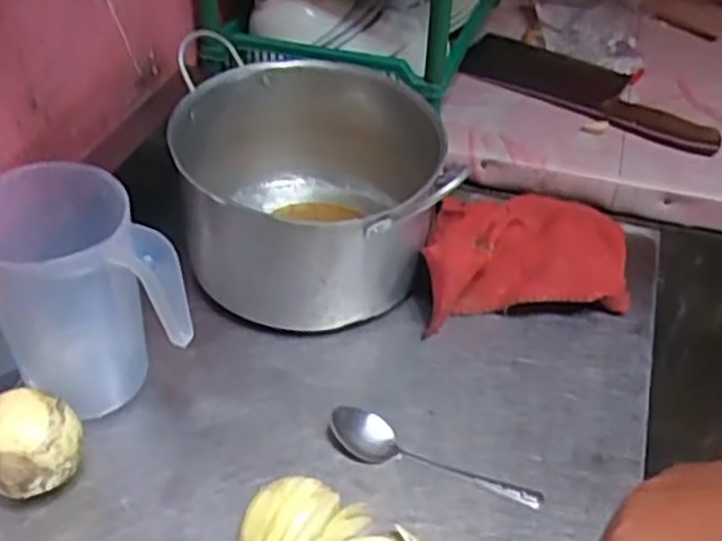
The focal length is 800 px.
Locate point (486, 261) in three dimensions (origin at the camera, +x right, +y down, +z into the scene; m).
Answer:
(0.105, -0.007, 0.677)

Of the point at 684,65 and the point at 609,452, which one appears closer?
the point at 609,452

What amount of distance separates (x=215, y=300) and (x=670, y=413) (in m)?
0.578

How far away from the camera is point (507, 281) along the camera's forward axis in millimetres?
682

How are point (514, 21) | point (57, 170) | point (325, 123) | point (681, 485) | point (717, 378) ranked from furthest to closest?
point (514, 21)
point (717, 378)
point (325, 123)
point (57, 170)
point (681, 485)

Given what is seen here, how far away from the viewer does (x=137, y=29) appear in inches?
30.17

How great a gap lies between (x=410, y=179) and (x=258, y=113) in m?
0.173

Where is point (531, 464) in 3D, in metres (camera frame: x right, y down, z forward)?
(0.123, 0.141, 0.584)

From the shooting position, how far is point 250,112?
748 mm

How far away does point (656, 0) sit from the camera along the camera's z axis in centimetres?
110.9

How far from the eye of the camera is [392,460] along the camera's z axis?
58.1 cm

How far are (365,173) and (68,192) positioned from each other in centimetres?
33.9

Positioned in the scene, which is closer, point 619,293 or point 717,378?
point 619,293

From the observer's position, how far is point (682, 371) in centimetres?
91.9

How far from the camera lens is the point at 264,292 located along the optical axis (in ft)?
2.070

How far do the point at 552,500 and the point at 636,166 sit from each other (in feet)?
1.309

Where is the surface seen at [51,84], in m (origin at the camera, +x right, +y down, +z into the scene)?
(-0.255, -0.153, 0.653)

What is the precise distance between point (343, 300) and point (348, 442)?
11.8 centimetres

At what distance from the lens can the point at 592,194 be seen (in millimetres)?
813

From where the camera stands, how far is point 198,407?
0.616 meters

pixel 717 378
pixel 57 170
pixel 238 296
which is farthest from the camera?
pixel 717 378

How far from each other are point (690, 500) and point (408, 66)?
56.3 cm

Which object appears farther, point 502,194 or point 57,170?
point 502,194
